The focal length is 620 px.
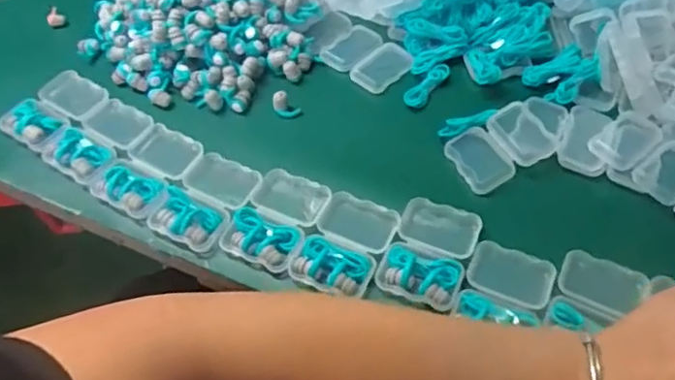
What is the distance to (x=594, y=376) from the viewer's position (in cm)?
31.1

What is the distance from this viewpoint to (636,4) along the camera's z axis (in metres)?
0.478

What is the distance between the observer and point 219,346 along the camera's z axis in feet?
0.921

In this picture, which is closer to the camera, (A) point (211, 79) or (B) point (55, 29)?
(A) point (211, 79)

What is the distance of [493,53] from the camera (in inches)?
20.81

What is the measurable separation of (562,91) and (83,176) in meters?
0.391

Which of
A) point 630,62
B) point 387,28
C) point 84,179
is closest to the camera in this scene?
point 630,62

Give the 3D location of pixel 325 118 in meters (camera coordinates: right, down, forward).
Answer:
(-0.009, -0.065, 0.553)

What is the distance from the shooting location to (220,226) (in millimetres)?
456

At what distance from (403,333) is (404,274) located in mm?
109

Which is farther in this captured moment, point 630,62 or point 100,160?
point 100,160

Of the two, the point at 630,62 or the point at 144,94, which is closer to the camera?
the point at 630,62

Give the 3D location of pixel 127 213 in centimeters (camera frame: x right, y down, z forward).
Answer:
(-15.5, 1.6, 47.6)

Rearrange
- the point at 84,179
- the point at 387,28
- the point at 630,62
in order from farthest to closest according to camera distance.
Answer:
the point at 387,28 → the point at 84,179 → the point at 630,62

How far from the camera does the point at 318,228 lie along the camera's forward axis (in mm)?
452

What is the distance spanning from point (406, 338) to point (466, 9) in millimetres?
348

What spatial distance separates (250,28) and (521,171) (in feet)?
0.876

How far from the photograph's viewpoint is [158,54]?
1.791 feet

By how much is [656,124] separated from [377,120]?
23.1 centimetres

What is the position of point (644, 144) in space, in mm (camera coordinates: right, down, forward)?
(237, -35, 455)

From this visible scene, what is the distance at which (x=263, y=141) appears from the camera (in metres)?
0.547

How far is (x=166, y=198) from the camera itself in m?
0.473

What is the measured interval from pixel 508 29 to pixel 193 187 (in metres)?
0.301
